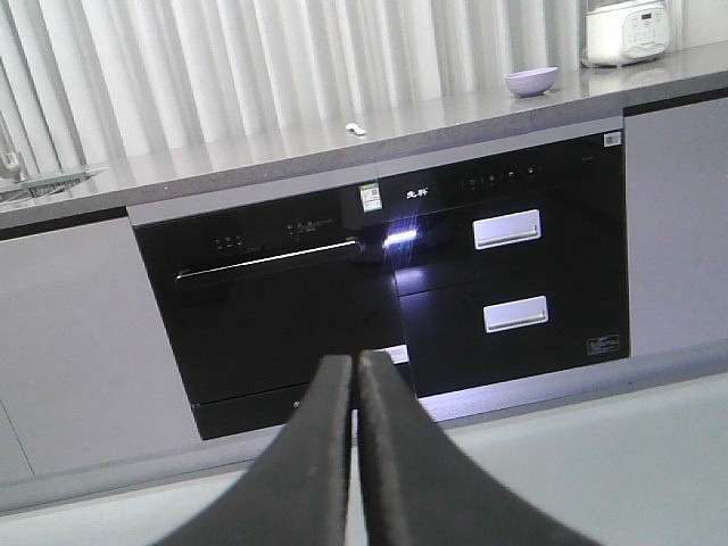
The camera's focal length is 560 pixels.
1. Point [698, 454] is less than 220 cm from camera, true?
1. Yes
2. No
1.
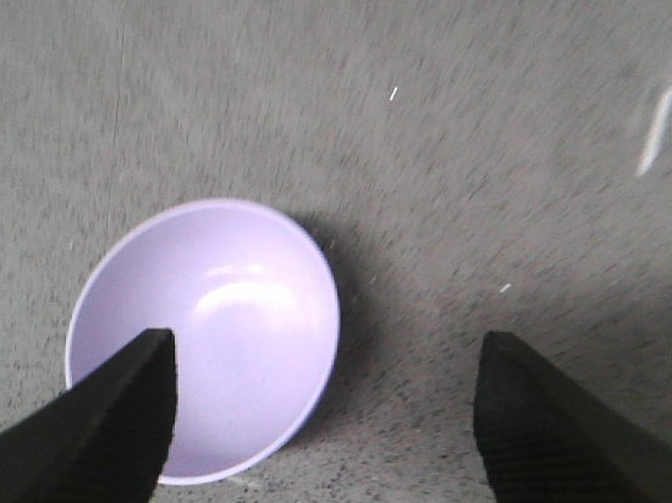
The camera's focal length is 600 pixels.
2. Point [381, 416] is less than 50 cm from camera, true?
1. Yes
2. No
1.
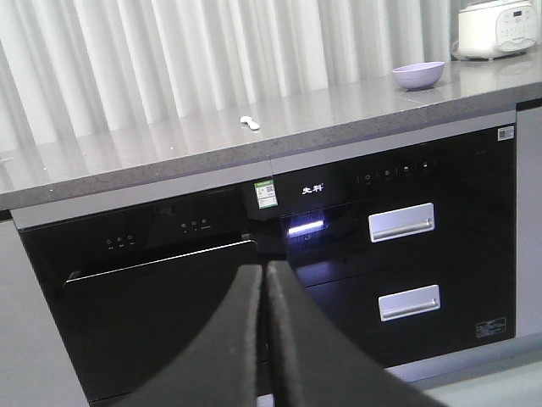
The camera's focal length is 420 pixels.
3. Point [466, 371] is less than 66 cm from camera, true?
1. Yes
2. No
2.
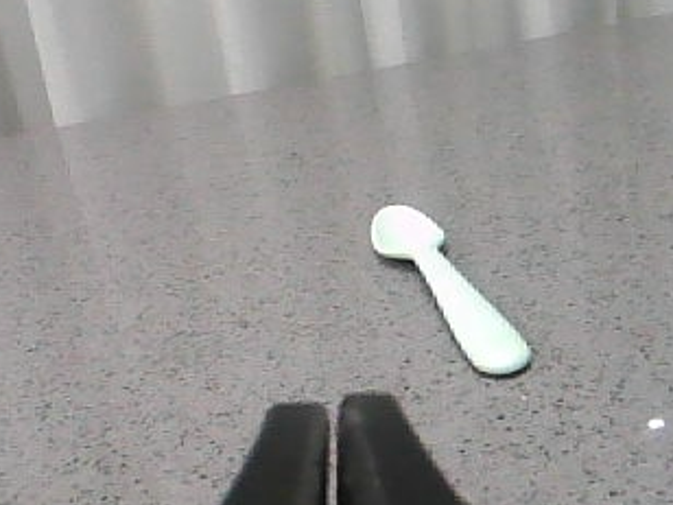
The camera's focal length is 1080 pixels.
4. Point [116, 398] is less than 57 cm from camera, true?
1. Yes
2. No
1.
